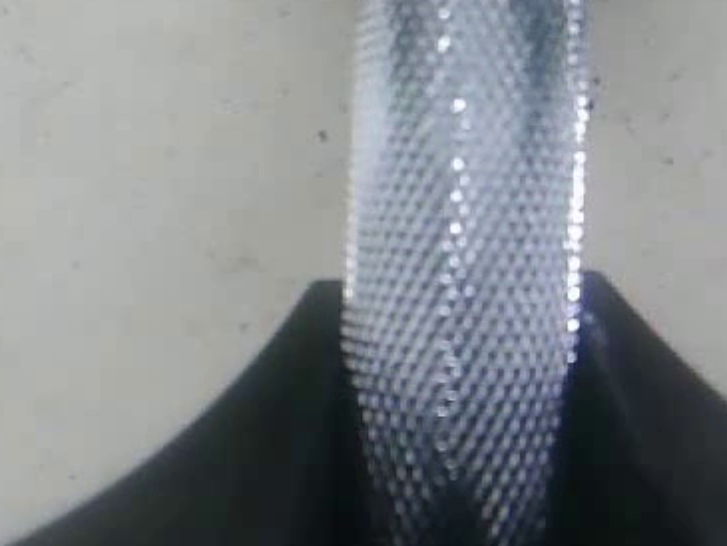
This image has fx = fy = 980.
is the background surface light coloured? yes, pale grey-beige
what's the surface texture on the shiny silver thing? a fine bumpy grid, like knurling or mesh
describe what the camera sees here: A shiny silver strip or bar with a fine textured surface runs down the frame between two dark gripper-like shapes, over a pale speckled surface.
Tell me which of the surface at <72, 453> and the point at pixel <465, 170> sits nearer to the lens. The point at pixel <465, 170>
